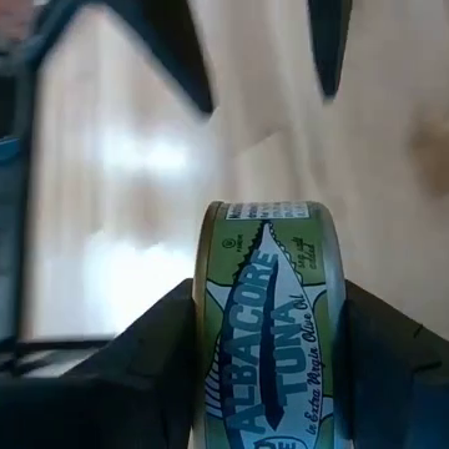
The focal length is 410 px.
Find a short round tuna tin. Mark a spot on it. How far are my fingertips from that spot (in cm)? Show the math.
Where the fingertips would meet: at (263, 298), depth ≈ 11.0 cm
Short round tuna tin: at (275, 311), depth ≈ 8.1 cm
Ahead = object depth - fingertip depth = 8.1 - 11.0 = -2.9 cm
Right of the fingertips ≈ 0.0 cm
Down from the fingertips ≈ -0.2 cm
Total distance = sqrt(ahead^2 + right^2 + down^2) = sqrt((-2.9)^2 + 0.0^2 + (-0.2)^2) = 2.9 cm
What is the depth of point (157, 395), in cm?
5.8
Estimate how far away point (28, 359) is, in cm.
27.4
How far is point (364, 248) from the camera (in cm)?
18.6
